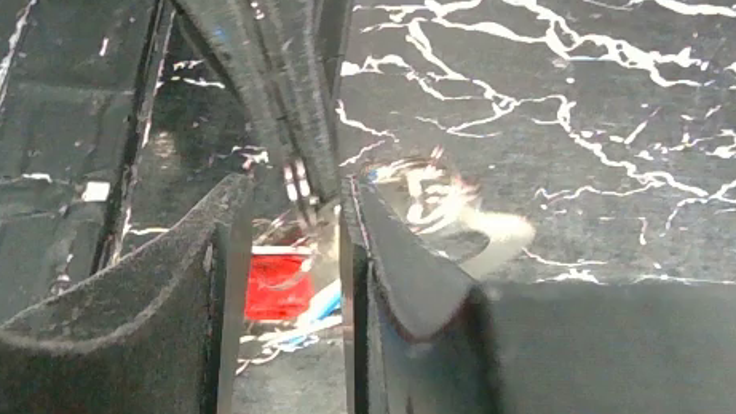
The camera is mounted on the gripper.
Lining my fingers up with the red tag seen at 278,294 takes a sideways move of 0.5 inches to the left.
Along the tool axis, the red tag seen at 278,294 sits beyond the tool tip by 1.6 inches.
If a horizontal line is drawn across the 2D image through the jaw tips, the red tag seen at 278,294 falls below it.
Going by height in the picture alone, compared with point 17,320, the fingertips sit higher.
